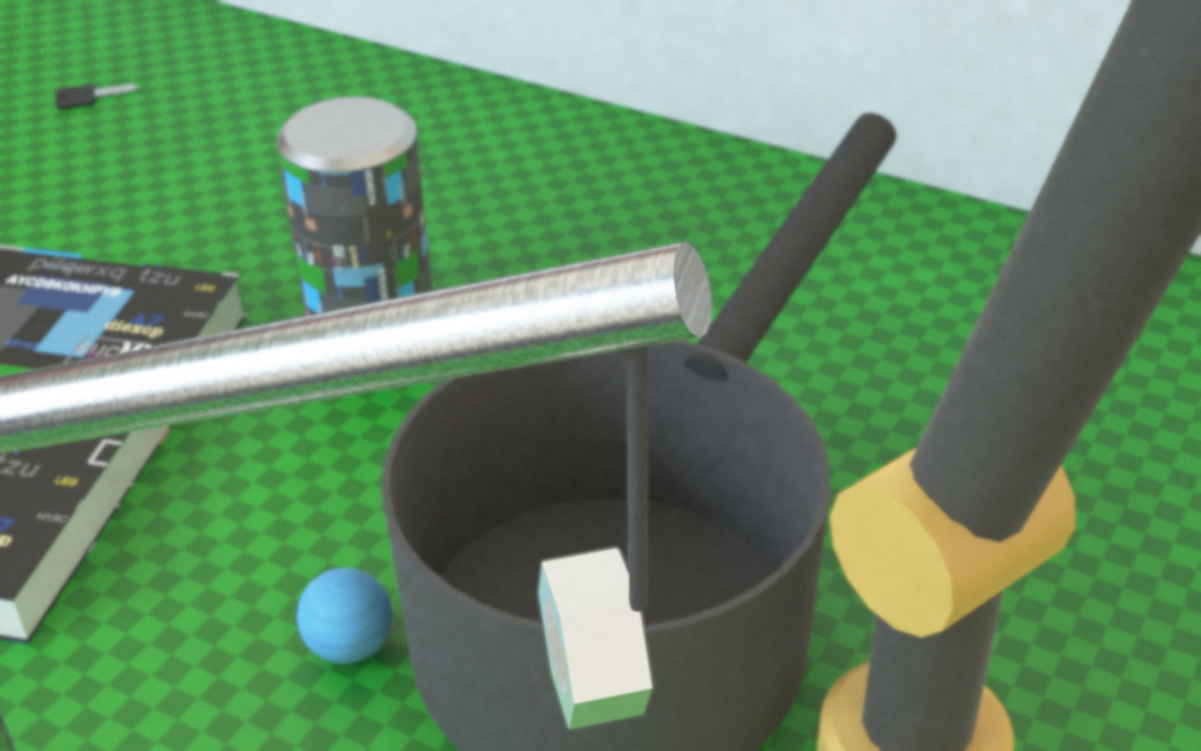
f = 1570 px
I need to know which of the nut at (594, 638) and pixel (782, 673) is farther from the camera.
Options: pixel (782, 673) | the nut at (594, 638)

pixel (782, 673)

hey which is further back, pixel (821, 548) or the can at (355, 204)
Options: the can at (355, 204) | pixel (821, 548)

the can at (355, 204)

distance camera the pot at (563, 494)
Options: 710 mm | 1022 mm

710 mm

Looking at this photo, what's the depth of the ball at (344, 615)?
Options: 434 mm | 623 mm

623 mm

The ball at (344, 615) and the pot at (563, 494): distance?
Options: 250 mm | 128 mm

128 mm

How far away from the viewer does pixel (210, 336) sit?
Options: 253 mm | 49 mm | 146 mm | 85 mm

253 mm

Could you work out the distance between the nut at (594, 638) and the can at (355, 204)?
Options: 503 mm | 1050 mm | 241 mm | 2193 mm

503 mm

